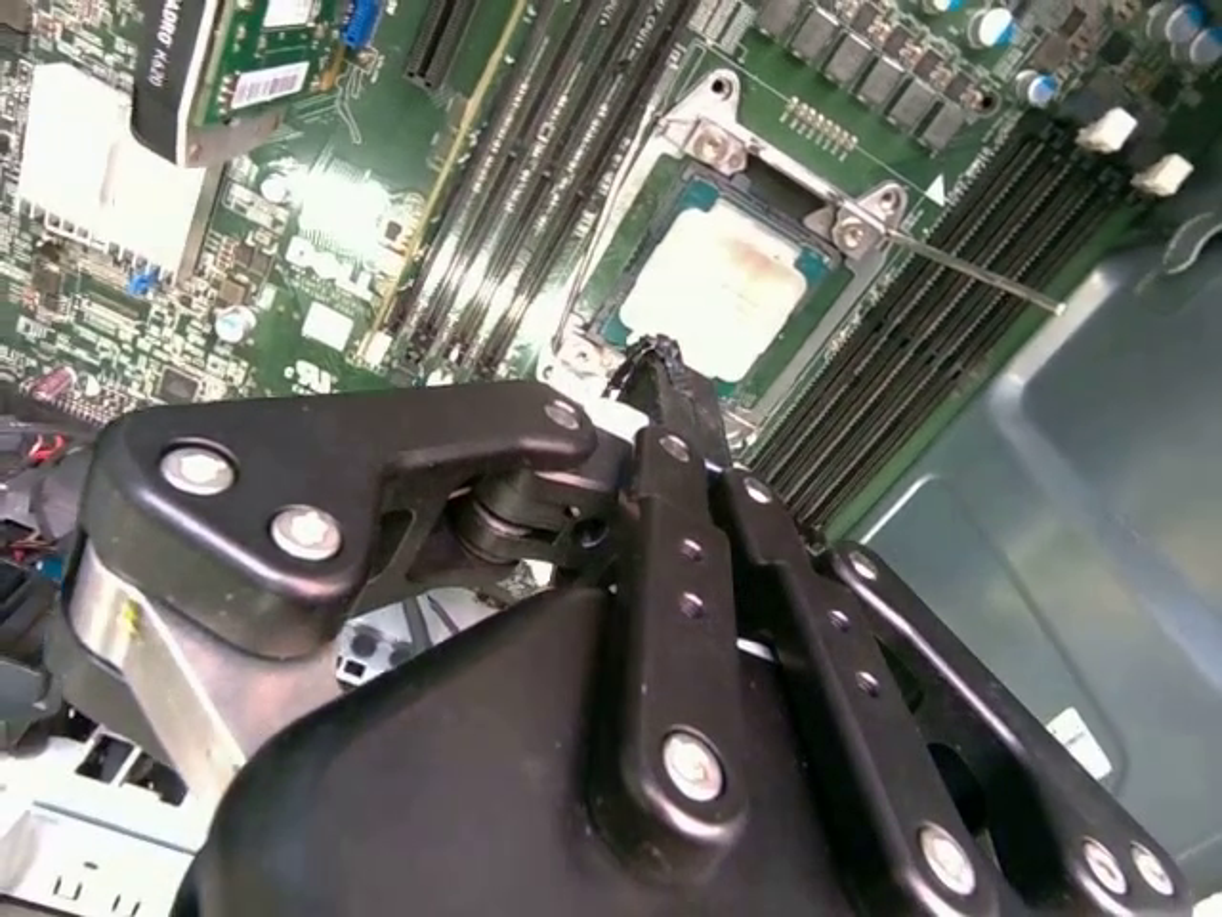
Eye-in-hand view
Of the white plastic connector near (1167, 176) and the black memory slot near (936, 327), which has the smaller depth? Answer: the white plastic connector
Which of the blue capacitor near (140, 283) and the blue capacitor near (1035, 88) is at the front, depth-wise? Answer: the blue capacitor near (1035, 88)
